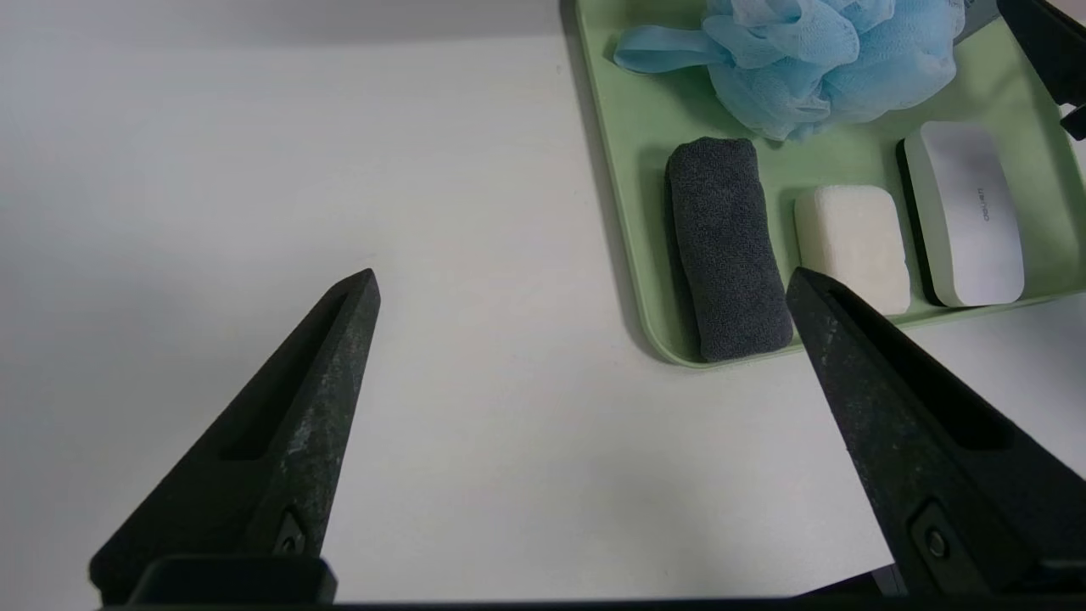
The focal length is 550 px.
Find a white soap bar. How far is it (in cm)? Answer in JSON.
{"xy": [846, 215], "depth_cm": 34.1}
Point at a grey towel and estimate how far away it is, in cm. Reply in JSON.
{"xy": [718, 198], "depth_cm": 30.6}
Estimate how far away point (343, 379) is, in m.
0.104
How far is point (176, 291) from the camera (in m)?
0.277
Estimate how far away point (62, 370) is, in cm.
26.1
